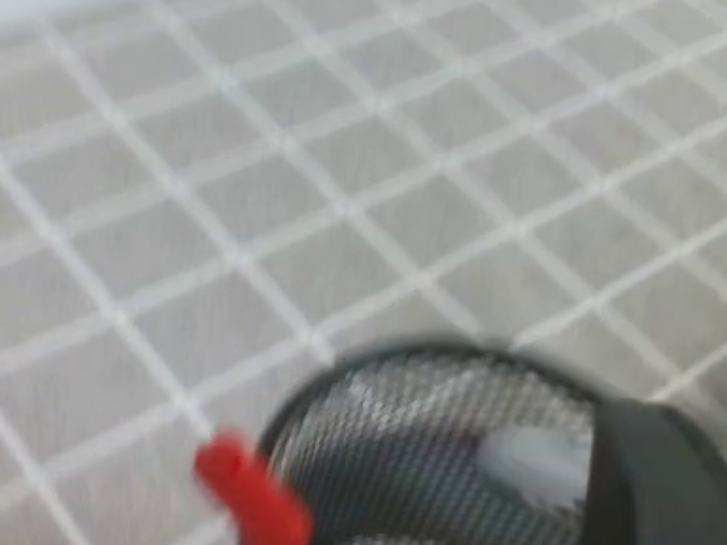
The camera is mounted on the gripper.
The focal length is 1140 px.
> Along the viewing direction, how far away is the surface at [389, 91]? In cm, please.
About 45.2 cm
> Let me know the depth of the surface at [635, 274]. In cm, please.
About 40.9 cm
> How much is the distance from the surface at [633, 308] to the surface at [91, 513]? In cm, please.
About 19.6 cm
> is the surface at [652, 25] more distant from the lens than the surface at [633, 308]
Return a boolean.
True
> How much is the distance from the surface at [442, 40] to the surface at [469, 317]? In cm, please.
About 15.0 cm
